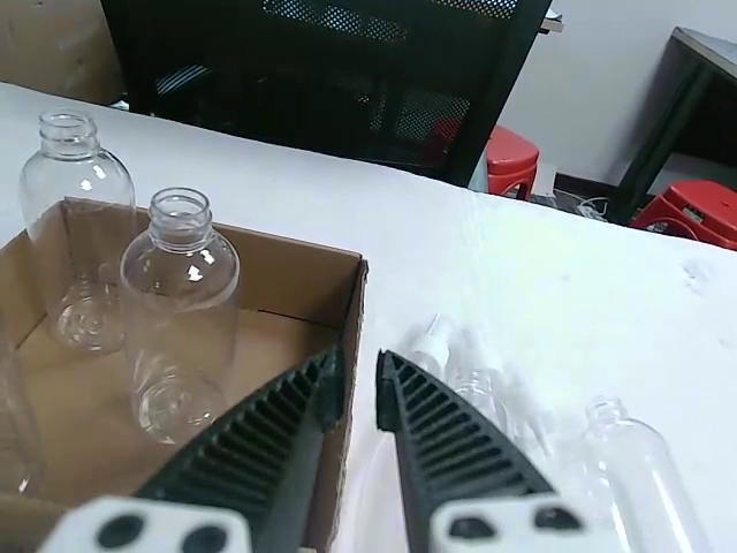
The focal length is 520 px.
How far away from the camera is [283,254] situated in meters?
0.320

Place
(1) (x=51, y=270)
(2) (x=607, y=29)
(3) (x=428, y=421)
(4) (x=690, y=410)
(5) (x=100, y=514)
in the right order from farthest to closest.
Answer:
(2) (x=607, y=29), (4) (x=690, y=410), (1) (x=51, y=270), (3) (x=428, y=421), (5) (x=100, y=514)

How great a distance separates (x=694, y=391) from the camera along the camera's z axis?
0.390 meters

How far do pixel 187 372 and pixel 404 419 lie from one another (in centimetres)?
16.8

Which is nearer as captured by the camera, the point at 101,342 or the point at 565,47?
the point at 101,342

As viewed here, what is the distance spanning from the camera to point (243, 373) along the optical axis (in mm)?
306

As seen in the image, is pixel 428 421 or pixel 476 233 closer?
pixel 428 421

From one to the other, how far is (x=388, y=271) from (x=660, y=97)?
6.611 ft

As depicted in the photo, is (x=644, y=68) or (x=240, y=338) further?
(x=644, y=68)

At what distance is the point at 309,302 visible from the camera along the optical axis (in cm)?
34.1

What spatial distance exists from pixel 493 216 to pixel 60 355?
389 mm

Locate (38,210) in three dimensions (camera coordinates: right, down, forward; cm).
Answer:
(-15.9, -3.1, 24.3)

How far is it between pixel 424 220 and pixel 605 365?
203mm

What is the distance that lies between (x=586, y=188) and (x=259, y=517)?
93.50 inches

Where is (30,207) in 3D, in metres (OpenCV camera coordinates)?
(-0.163, -0.032, 0.244)

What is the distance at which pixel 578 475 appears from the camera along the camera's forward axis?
308 mm

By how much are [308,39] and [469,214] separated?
356 mm

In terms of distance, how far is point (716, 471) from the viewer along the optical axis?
0.334 metres

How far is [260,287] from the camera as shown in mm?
336

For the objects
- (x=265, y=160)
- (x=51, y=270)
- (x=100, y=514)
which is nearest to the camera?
(x=100, y=514)

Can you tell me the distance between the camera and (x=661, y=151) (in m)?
1.970

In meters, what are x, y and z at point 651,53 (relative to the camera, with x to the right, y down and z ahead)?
(0.994, -0.814, 1.899)

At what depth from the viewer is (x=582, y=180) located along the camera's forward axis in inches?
87.54
